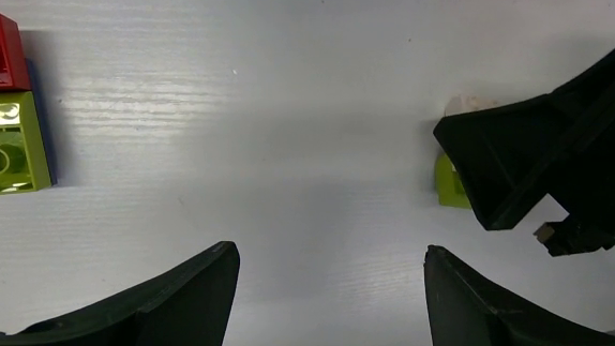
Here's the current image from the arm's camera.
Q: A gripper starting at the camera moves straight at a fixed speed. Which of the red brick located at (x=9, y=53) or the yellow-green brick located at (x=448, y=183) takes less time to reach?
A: the red brick
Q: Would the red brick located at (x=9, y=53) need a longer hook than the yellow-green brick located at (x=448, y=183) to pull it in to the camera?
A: no
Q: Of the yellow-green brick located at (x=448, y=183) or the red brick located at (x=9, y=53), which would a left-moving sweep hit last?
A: the red brick
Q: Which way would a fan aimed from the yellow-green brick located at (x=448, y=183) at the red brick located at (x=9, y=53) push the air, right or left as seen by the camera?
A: left
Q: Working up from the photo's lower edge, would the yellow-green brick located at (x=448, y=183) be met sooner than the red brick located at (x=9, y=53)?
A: yes
